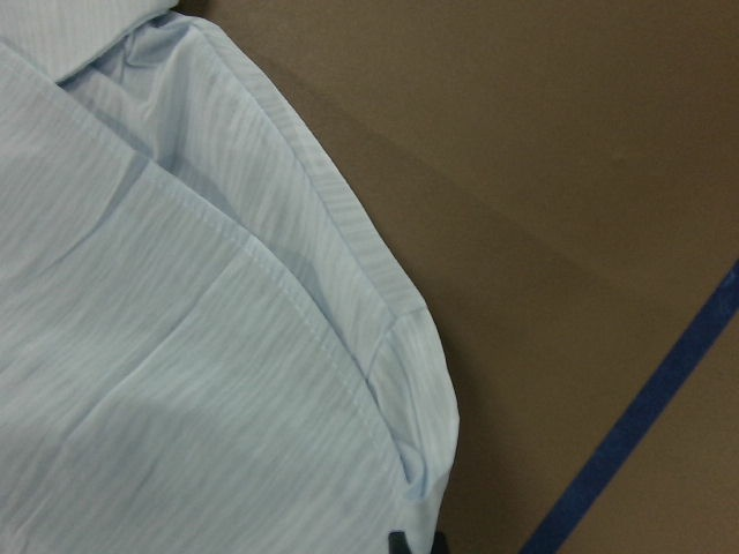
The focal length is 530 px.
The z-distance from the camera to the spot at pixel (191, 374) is 20.5 cm.
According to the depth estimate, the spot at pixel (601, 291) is 19.5 cm from the camera.
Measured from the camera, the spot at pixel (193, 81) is 22.3 cm away.
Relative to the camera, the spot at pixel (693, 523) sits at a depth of 18.5 cm.
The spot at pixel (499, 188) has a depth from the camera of 20.3 cm.
